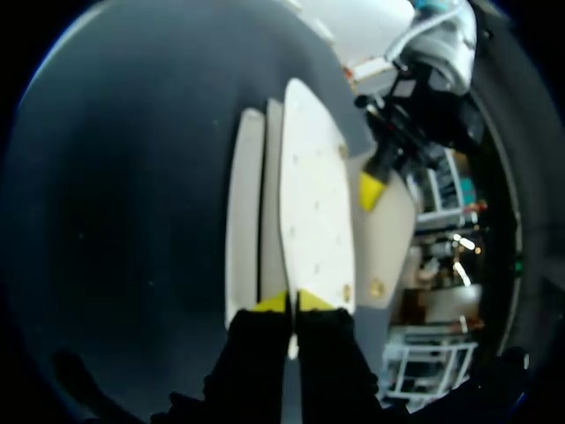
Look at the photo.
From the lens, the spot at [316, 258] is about 12.7 centimetres away.
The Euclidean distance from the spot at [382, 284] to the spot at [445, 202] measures 259.5 centimetres.
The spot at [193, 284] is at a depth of 10.5 centimetres.
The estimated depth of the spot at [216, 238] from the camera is 12.4 centimetres.
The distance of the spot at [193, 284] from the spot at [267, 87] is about 22.6 centimetres.
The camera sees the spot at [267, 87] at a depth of 19.0 centimetres.
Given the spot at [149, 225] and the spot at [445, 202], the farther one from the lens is the spot at [445, 202].
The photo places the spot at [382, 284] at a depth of 16.2 centimetres.
